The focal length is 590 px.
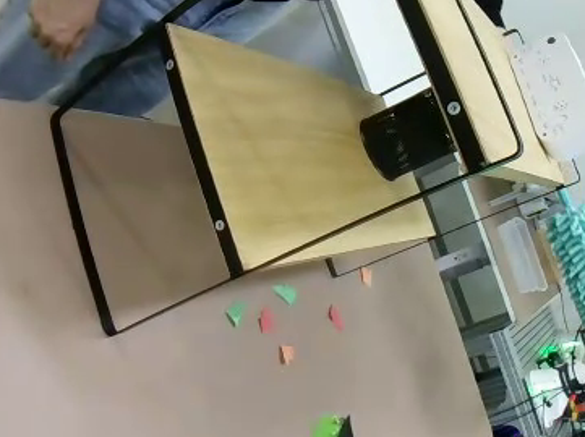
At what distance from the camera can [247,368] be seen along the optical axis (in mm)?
601

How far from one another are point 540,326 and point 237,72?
2295mm

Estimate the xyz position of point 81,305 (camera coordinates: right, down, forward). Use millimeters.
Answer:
(-178, 69, 469)

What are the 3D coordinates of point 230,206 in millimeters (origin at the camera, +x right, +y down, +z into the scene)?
(-43, -9, 412)

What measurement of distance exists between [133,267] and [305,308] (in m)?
0.27

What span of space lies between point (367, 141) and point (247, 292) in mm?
215

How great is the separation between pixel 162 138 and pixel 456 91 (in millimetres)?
394

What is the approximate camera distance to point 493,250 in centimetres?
196.4

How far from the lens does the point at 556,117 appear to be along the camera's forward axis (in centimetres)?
52.6

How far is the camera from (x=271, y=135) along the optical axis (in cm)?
49.4

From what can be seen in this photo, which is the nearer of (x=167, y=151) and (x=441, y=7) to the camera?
(x=441, y=7)

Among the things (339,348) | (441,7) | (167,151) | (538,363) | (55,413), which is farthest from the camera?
(538,363)

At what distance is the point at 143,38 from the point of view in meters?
0.45

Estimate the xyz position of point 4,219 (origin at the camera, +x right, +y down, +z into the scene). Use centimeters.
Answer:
(-23.3, -0.3, 43.6)

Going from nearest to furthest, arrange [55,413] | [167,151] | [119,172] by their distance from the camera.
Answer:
1. [55,413]
2. [119,172]
3. [167,151]

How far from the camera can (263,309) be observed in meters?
0.66

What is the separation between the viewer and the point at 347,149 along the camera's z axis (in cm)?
60.5

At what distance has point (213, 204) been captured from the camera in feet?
1.34

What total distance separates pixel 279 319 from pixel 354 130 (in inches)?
9.20

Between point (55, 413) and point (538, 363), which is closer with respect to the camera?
point (55, 413)

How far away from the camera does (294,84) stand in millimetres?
565

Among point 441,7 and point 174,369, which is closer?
point 441,7

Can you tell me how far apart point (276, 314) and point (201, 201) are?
0.516ft
